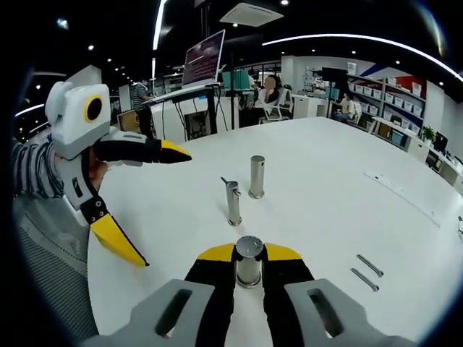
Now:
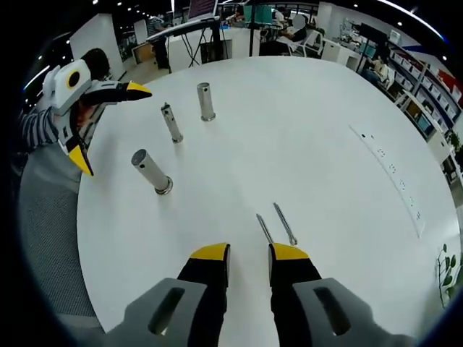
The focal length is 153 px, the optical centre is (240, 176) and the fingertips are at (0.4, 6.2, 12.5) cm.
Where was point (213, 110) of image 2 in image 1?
[262, 187]
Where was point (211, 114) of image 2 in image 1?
[261, 191]
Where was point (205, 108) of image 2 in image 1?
[256, 184]
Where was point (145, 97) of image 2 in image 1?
[182, 160]
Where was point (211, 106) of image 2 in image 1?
[262, 182]
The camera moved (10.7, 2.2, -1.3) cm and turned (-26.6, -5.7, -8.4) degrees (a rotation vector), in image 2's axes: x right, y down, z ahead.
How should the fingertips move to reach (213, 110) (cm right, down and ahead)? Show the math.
In image 1: (262, 187)
Lens distortion: small
Corrected for the turn = (262, 187) rotated by (26.6, 5.7, 8.4) degrees = (284, 117)
Disparity in x = 284 - 213 = 71 px
Pixels from centre = 284 - 240 = 44 px
Depth = (focal length · move right - pixels from centre · move ahead) / disparity = (153 · 10.7 - 44 · (-1.3)) / 71 = (1637.1 - (-57.2)) / 71 = 1694.3 / 71 = 23.9 cm
Right of the camera ≈ -4.6 cm
Down from the camera ≈ -11.1 cm
From the fingertips = (right, down, depth) - fingertips = (-4.6, -11.1, 23.9) - (0.4, 6.2, 12.5) = (-5.0, -17.3, 11.4) cm
Would the fingertips close on that exact spot? no
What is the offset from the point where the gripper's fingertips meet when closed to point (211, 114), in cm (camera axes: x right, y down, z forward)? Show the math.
In image 1: (261, 191)
Lens distortion: small
Corrected for the turn = (261, 191) rotated by (26.6, 5.7, 8.4) degrees = (282, 122)
Disparity in x = 282 - 211 = 71 px
Pixels from centre = 282 - 240 = 42 px
Depth = (focal length · move right - pixels from centre · move ahead) / disparity = (153 · 10.7 - 42 · (-1.3)) / 71 = (1637.1 - (-54.6)) / 71 = 1691.7 / 71 = 23.8 cm
Right of the camera ≈ -4.8 cm
Down from the camera ≈ -10.4 cm
From the fingertips = (right, down, depth) - fingertips = (-4.8, -10.4, 23.8) - (0.4, 6.2, 12.5) = (-5.2, -16.6, 11.3) cm
Would the fingertips close on that exact spot? no
